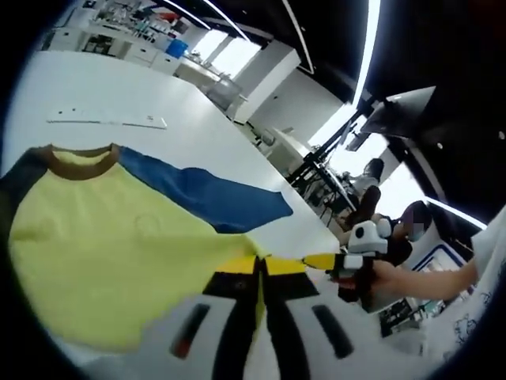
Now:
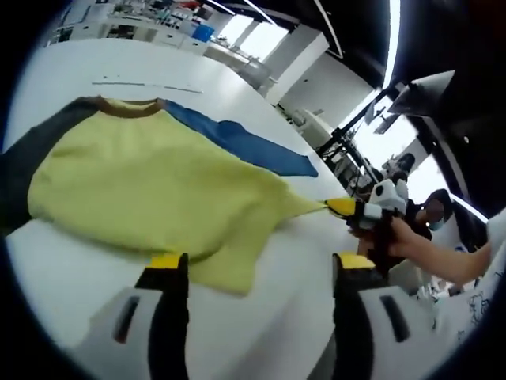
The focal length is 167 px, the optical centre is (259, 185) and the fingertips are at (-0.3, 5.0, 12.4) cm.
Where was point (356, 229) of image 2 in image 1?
[335, 278]
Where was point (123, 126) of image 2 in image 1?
[76, 191]
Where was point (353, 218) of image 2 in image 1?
[333, 270]
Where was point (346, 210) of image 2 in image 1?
[325, 266]
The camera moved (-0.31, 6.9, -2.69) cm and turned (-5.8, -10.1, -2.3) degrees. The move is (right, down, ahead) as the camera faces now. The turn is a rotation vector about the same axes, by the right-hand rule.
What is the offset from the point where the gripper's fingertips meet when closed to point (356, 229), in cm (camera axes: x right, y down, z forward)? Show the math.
Same point in image 1: (335, 278)
Lens distortion: too large to triangulate
Depth ≈ 25.7 cm
Right of the camera ≈ 17.5 cm
Down from the camera ≈ 8.1 cm
Offset = (right, down, depth) − fingertips = (17.5, 8.1, 25.7) − (-0.3, 5.0, 12.4) = (17.8, 3.1, 13.3) cm
Between the fingers? no
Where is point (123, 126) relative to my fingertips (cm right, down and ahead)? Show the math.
Same point in image 1: (76, 191)
Lens distortion: too large to triangulate
Depth ≈ 16.0 cm
Right of the camera ≈ -18.5 cm
Down from the camera ≈ -8.0 cm
Offset = (right, down, depth) − fingertips = (-18.5, -8.0, 16.0) − (-0.3, 5.0, 12.4) = (-18.2, -13.0, 3.6) cm
Between the fingers? no
